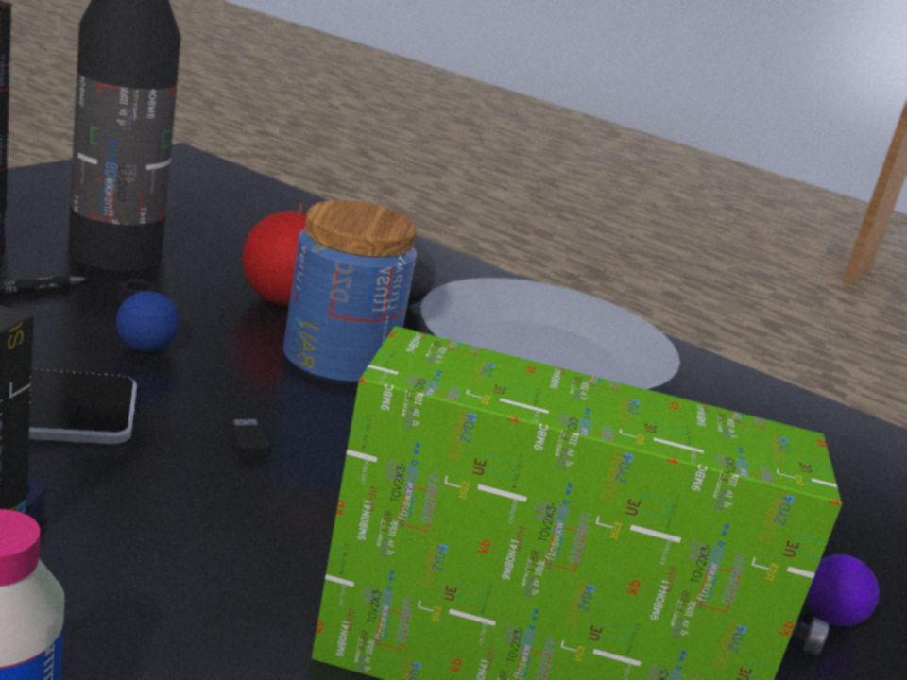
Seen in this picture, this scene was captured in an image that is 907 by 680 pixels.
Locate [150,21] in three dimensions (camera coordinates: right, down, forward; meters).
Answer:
(-0.227, -0.239, 0.834)

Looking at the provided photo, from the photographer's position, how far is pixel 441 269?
3.430 feet

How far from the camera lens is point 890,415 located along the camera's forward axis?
263.0 cm

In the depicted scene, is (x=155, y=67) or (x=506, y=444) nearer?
(x=506, y=444)

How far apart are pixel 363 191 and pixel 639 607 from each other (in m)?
3.05

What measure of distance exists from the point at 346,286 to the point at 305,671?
0.999 ft

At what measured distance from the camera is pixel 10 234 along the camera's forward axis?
92.9cm

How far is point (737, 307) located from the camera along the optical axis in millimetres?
3124

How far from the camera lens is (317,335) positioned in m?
0.78

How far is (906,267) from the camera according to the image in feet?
12.56

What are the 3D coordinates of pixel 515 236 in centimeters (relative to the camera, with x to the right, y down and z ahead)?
(18.5, -31.0, 333.0)

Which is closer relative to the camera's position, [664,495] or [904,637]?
[664,495]

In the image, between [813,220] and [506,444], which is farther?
[813,220]

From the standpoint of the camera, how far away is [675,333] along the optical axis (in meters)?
2.85

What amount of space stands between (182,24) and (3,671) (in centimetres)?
534.0

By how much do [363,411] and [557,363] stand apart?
433 millimetres

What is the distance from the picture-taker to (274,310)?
89.0 cm
